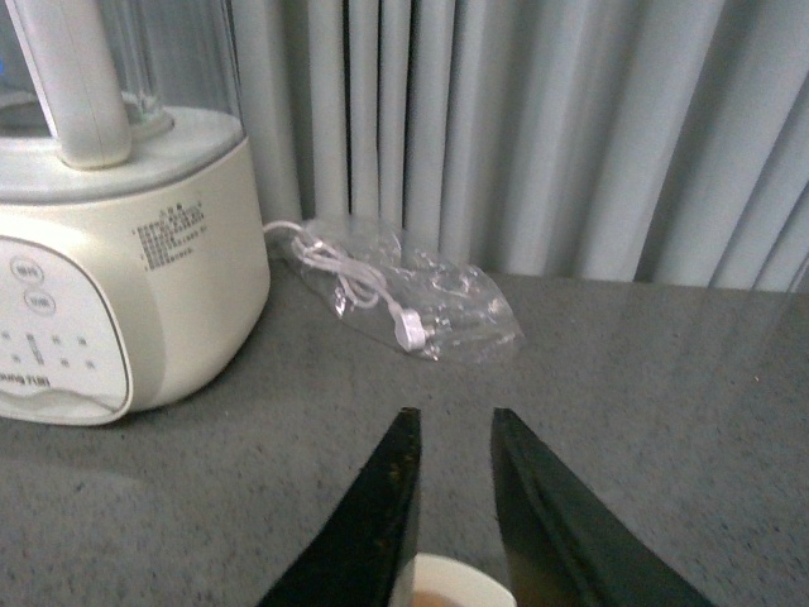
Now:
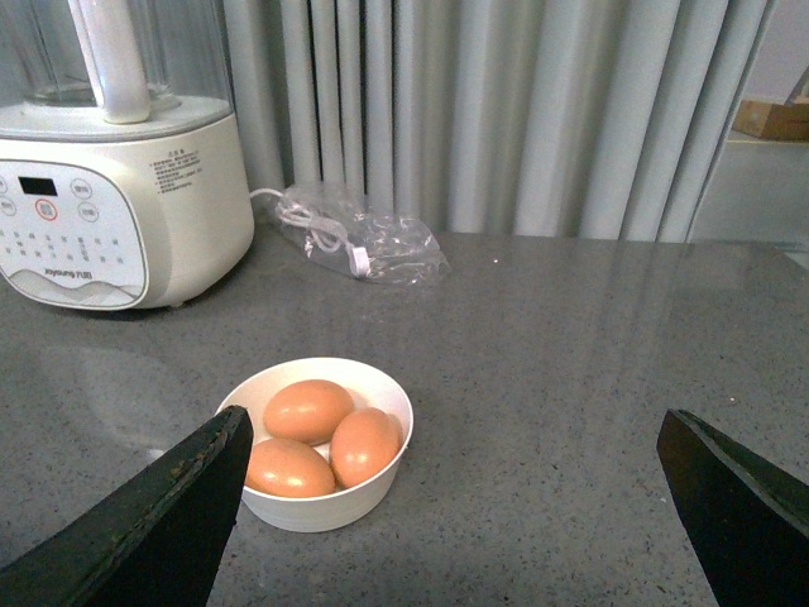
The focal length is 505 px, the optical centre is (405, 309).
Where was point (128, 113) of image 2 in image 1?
[97, 153]
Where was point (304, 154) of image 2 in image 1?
[328, 177]
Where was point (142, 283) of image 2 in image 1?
[123, 393]
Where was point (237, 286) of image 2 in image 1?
[250, 364]
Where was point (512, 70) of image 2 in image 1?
[600, 78]
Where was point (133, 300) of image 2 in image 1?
[111, 413]
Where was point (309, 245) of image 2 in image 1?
[339, 300]
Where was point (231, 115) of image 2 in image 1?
[244, 142]
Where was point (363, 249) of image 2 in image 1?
[415, 315]
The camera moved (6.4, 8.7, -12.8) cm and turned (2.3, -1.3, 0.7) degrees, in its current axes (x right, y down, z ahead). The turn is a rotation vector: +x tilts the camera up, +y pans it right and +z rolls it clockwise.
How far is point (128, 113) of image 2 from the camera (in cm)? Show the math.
Match in image 1: (97, 153)
Lens distortion: small
Corrected for the turn = (97, 153) rotated by (-2.3, 1.3, -0.7) degrees = (114, 180)
Shift in y = 180 - 113 = 67 px
Pixels from centre = 180 - 309 = -129 px
Depth = (focal length · move down - pixels from centre · move ahead) / shift = (505 · 8.7 - (-129) · (-12.8)) / 67 = (4393.5 - 1651.2) / 67 = 2742.3 / 67 = 40.9 cm
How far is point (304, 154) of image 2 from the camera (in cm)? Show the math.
Match in image 1: (328, 177)
Lens distortion: small
Corrected for the turn = (328, 177) rotated by (-2.3, 1.3, -0.7) degrees = (339, 200)
Shift in y = 200 - 154 = 46 px
Pixels from centre = 200 - 309 = -109 px
Depth = (focal length · move down - pixels from centre · move ahead) / shift = (505 · 8.7 - (-109) · (-12.8)) / 46 = (4393.5 - 1395.2) / 46 = 2998.3 / 46 = 65.2 cm
